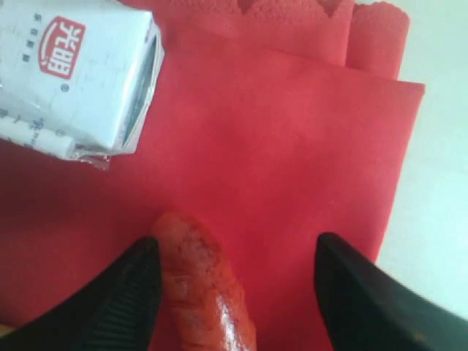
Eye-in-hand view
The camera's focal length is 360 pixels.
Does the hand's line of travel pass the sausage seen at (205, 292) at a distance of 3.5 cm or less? yes
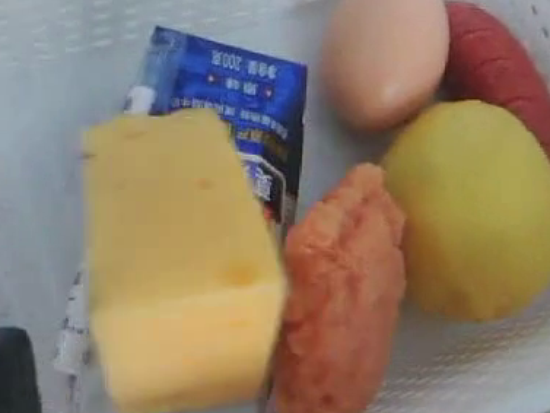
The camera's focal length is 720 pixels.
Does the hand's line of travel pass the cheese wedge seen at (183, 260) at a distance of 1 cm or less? no
